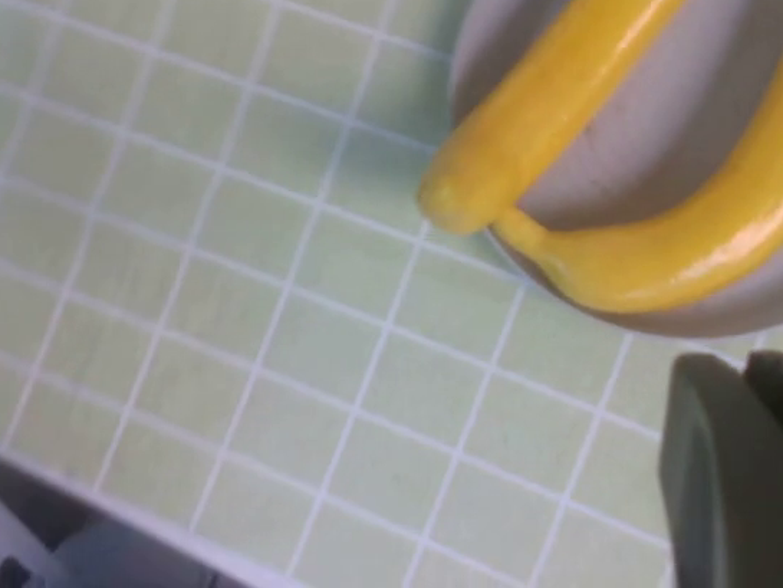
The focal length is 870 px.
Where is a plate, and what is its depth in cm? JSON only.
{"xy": [675, 120], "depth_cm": 36.6}
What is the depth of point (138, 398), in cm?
39.6
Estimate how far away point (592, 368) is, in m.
0.369
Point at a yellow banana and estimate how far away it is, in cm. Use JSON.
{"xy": [510, 141], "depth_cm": 32.7}
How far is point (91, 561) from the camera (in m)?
0.394
